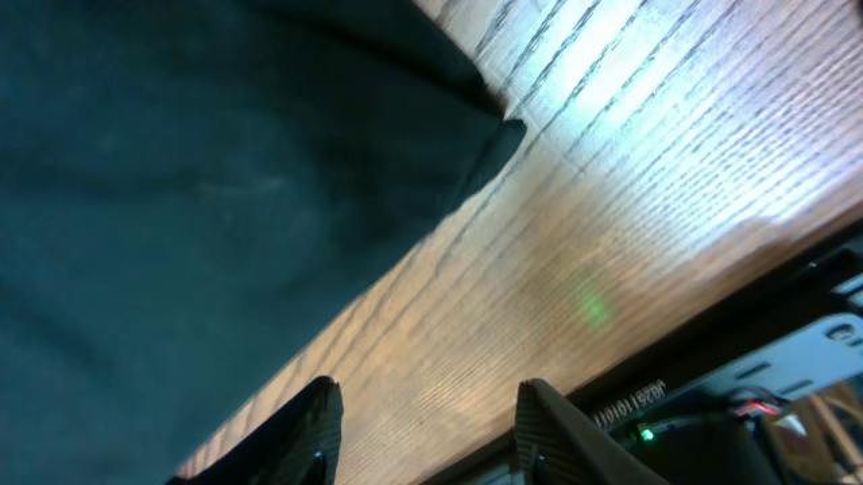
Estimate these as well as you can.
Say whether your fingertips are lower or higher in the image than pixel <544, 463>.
Higher.
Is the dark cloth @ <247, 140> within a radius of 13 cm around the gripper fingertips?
Yes.
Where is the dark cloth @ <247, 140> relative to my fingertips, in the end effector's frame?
4.9 cm to the left, 4.7 cm up, 4.6 cm forward.
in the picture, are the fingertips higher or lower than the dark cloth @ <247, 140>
Lower.
